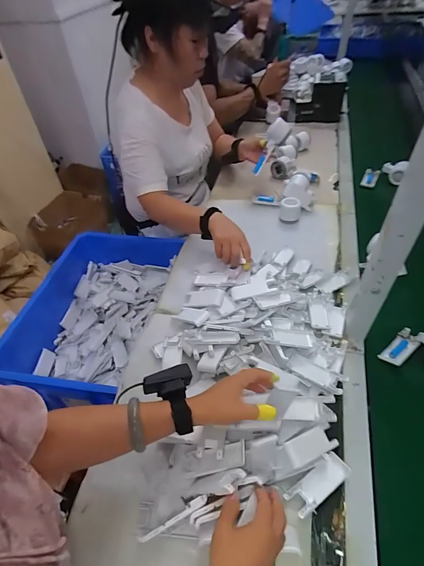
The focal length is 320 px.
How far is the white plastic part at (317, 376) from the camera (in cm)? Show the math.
Endpoints: (287, 362), (340, 391)
Physical size ~ 11.0 cm
Apparent size = sqrt((340 - 287)**2 + (391 - 362)**2) = 60 px
Distance from the camera = focal length * physical size / apparent size = 320 * 11.0 / 60 = 58.7 cm
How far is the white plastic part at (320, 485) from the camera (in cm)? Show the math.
Endpoints: (298, 513), (347, 466)
Physical size ~ 10.3 cm
Apparent size = sqrt((347 - 298)**2 + (513 - 466)**2) = 68 px
Distance from the camera = focal length * physical size / apparent size = 320 * 10.3 / 68 = 48.5 cm
